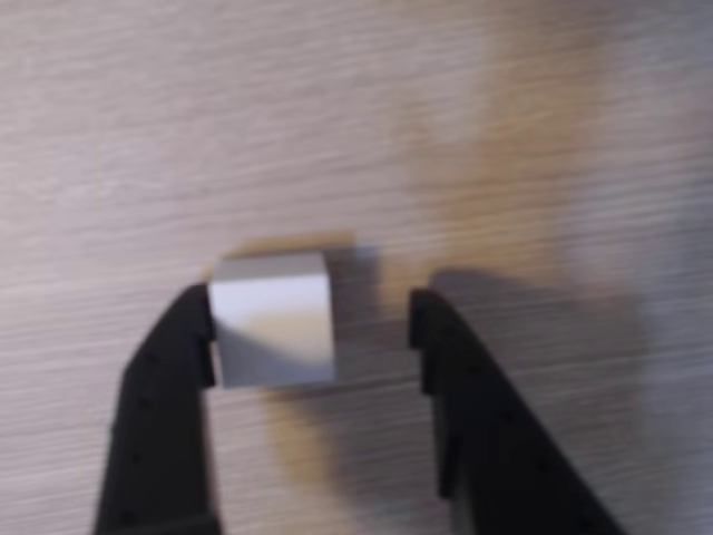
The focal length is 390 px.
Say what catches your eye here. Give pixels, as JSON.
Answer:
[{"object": "white block", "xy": [273, 320]}]

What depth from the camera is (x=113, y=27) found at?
0.318ft
